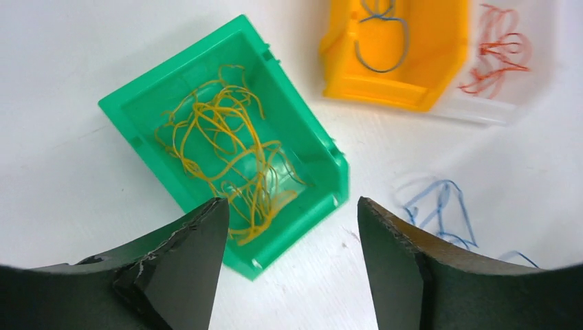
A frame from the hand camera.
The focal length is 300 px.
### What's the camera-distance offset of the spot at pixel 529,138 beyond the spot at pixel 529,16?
I'd say 6.4 cm.

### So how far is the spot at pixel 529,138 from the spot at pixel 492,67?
About 12.0 cm apart.

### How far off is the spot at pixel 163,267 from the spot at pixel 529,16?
It's about 44.7 cm.

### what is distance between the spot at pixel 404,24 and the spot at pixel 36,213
Just about 42.0 cm.

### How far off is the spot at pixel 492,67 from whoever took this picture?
I'd estimate 36.0 cm.

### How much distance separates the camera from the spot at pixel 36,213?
The depth is 25.5 cm.

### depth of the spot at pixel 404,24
34.8 cm, roughly.

